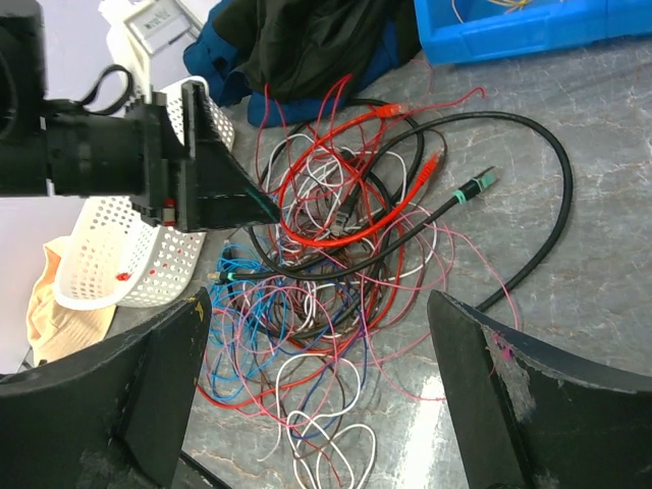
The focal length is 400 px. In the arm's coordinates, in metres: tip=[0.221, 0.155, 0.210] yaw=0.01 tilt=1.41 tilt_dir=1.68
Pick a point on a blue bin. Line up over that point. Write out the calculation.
Blue bin: at (548, 24)
Spot straight below the gripper: (469, 382)
Gap right in the picture ≈ 0.130 m
Gap up in the picture ≈ 0.262 m
Picture right, in the arm's axes = (cos(yaw), sin(yaw)) = (cos(0.01), sin(0.01)) = (1.000, 0.010)
Picture up, in the arm's axes = (-sin(yaw), cos(yaw)) = (-0.010, 1.000)
Move = gap right · picture right + gap up · picture up = 0.130 · (1.000, 0.010) + 0.262 · (-0.010, 1.000) = (0.127, 0.263) m
Target = tip + move = (0.221, 0.155) + (0.127, 0.263) = (0.348, 0.418) m
Length of the move = √(0.127² + 0.263²) = 0.292 m
Lined up before the move (within 0.02 m)? 0.292 ≥ 0.02, so no
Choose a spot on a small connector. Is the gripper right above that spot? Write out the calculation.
Small connector: at (481, 182)
Spot straight below the gripper: (469, 382)
Gap right in the picture ≈ 0.044 m
Gap up in the picture ≈ 0.158 m
Picture right, in the arm's axes = (cos(yaw), sin(yaw)) = (cos(0.01), sin(0.01)) = (1.000, 0.010)
Picture up, in the arm's axes = (-sin(yaw), cos(yaw)) = (-0.010, 1.000)
Move = gap right · picture right + gap up · picture up = 0.044 · (1.000, 0.010) + 0.158 · (-0.010, 1.000) = (0.042, 0.158) m
Target = tip + move = (0.221, 0.155) + (0.042, 0.158) = (0.263, 0.313) m
Length of the move = √(0.042² + 0.158²) = 0.163 m
Lined up (within 0.02 m)? 0.163 ≥ 0.02, so no
